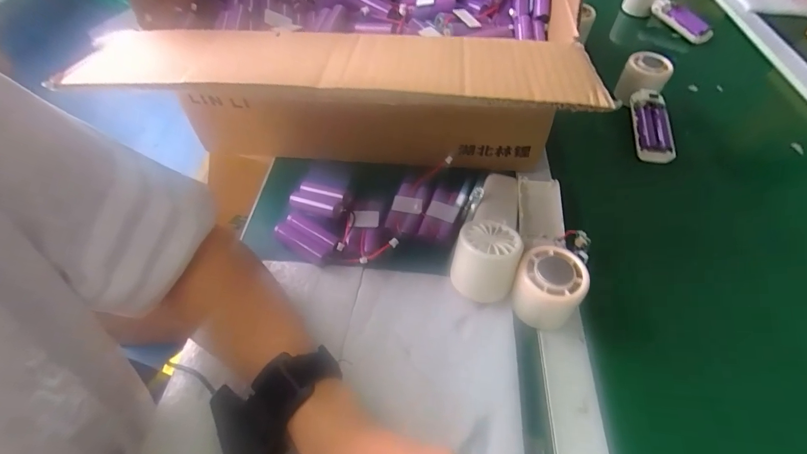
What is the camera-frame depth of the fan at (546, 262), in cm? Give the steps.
Opposite edges: (528, 181), (518, 318)
Real size across the line of sight ≈ 13.3 cm
Size in the image = sqrt((528 - 518)^2 + (318 - 181)^2) = 137 px
Focal length ≈ 380 px
Distance = focal length * real size / size in the image = 380 * 13.3 / 137 = 36.9 cm
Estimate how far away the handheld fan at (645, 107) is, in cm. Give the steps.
Opposite edges: (643, 51), (646, 162)
Real size across the line of sight ≈ 14.9 cm
Size in the image = sqrt((646 - 643)^2 + (162 - 51)^2) = 111 px
Distance = focal length * real size / size in the image = 380 * 14.9 / 111 = 51.0 cm
